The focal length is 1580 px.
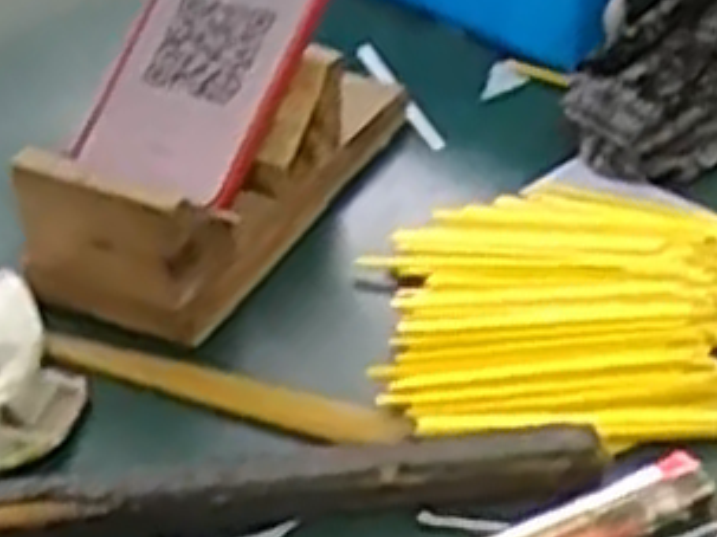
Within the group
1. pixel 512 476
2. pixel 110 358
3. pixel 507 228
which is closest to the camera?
pixel 512 476

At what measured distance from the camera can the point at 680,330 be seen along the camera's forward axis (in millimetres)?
586

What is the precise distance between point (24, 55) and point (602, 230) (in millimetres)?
345

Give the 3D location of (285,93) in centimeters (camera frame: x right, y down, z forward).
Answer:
(-3.1, -7.4, 66.4)

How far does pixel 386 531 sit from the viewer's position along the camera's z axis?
535mm

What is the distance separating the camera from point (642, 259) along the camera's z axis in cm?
63.3

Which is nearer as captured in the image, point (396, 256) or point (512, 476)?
point (512, 476)

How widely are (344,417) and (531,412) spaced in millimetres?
66

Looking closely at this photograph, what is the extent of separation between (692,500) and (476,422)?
0.08 m

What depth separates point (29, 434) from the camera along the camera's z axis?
1.829 ft

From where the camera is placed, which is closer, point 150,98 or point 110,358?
point 110,358

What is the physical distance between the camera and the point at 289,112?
2.175 feet

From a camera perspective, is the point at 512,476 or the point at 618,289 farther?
the point at 618,289

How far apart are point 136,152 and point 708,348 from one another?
24.3 cm

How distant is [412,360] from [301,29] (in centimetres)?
16.9

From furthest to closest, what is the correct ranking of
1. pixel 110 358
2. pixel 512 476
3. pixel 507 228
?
pixel 507 228, pixel 110 358, pixel 512 476

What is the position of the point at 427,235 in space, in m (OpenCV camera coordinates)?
(0.028, -0.014, 0.650)

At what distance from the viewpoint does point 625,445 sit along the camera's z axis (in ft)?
1.82

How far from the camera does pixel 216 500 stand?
526 mm

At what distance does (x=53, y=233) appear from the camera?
62.1cm

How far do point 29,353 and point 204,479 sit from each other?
0.308ft

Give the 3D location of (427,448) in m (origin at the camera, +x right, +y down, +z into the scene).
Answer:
(0.023, 0.061, 0.540)

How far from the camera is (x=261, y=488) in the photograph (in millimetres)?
530
